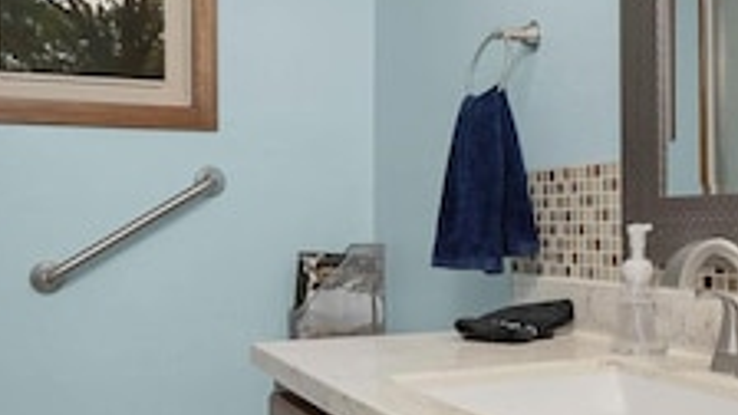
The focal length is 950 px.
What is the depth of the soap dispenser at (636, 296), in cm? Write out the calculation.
Endpoints: (628, 223), (640, 355)
Real size ≈ 18.3 cm
Apparent size = √((640 - 628)² + (355 - 223)²) = 133 px
Distance = focal length · real size / apparent size = 950 · 18.3 / 133 = 130.7 cm
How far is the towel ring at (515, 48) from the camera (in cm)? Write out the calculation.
Endpoints: (534, 19), (466, 97)
Real size ≈ 19.5 cm
Apparent size = √((534 - 466)² + (97 - 19)²) = 103 px
Distance = focal length · real size / apparent size = 950 · 19.5 / 103 = 179.9 cm
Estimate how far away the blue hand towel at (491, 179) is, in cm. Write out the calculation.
Endpoints: (500, 85), (482, 273)
Real size ≈ 33.5 cm
Apparent size = √((500 - 482)² + (273 - 85)²) = 189 px
Distance = focal length · real size / apparent size = 950 · 33.5 / 189 = 168.4 cm
